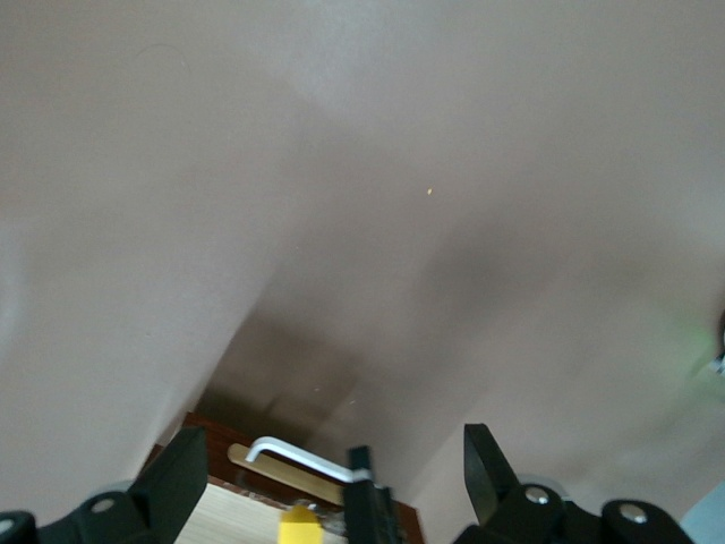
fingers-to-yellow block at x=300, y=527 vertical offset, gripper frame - 26cm down.
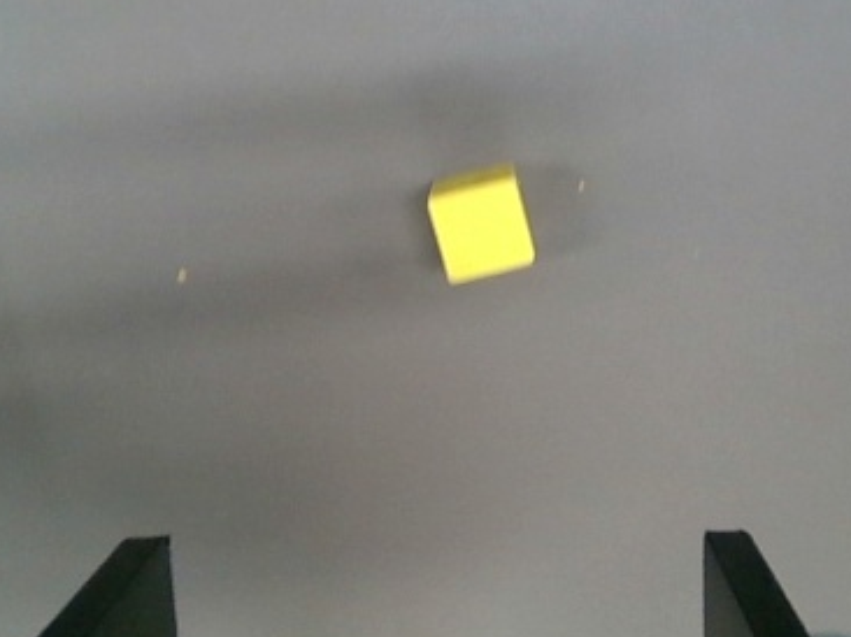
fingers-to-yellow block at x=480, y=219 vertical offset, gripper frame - 2cm up.
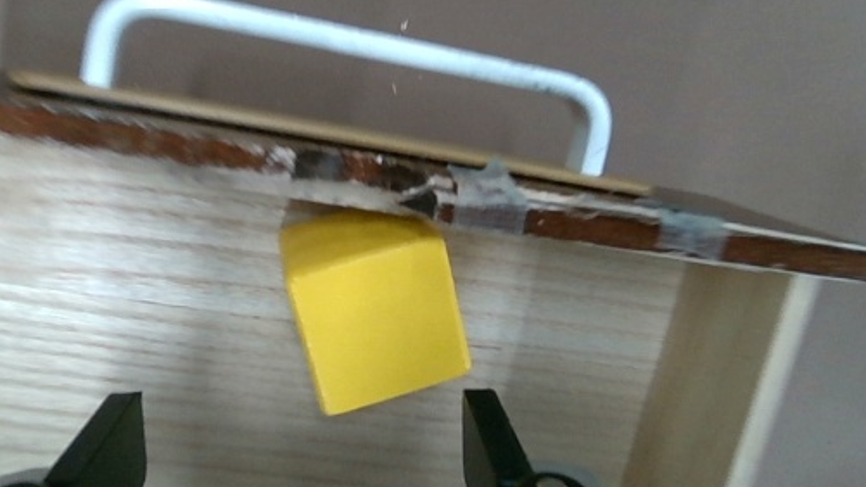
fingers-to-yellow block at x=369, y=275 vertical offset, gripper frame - 3cm up.
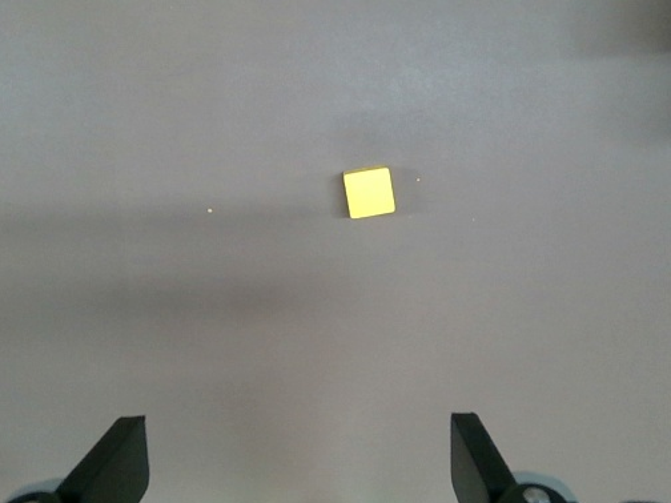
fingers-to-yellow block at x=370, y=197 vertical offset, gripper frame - 6cm up.
